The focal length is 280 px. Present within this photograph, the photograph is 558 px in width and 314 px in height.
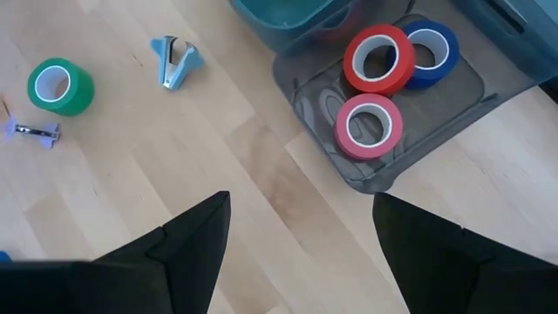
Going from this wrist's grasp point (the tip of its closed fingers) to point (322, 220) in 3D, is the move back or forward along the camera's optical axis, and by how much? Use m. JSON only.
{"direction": "forward", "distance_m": 0.180}

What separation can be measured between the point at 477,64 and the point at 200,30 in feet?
0.997

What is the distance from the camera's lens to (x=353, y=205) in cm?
28.8

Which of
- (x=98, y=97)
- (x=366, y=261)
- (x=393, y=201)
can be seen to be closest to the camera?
(x=393, y=201)

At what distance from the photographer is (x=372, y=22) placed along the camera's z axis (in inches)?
11.76

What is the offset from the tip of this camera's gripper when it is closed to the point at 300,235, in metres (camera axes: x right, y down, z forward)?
(0.012, 0.063, 0.180)

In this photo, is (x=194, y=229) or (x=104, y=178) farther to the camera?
(x=104, y=178)

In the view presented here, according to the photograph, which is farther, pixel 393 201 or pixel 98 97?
pixel 98 97

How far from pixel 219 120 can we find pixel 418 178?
0.218 metres

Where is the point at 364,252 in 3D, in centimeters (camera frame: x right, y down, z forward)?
(8.6, 9.6, 28.1)

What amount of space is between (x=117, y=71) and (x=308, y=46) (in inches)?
9.05

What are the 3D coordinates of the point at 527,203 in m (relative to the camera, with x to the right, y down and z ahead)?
(0.241, 0.047, 0.272)

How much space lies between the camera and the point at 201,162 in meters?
0.310

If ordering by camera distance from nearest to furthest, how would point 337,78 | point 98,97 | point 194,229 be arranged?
point 194,229
point 337,78
point 98,97

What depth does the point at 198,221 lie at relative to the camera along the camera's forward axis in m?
0.078

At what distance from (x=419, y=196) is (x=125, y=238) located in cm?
31.4

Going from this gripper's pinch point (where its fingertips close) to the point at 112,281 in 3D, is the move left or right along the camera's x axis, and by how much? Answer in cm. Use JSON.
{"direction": "left", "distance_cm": 3.5}

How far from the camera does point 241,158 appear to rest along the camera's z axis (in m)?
0.306

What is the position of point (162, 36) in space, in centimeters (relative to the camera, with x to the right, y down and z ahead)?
(-13.8, -14.2, 33.6)

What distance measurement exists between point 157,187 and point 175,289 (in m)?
0.272

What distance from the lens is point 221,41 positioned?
0.327 metres

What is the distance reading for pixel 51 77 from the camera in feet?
1.051

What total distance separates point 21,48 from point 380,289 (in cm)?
50.6

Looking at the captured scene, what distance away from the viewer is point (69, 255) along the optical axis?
1.019ft

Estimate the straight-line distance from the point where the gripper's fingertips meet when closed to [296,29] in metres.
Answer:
0.182

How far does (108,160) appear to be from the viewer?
0.321 m
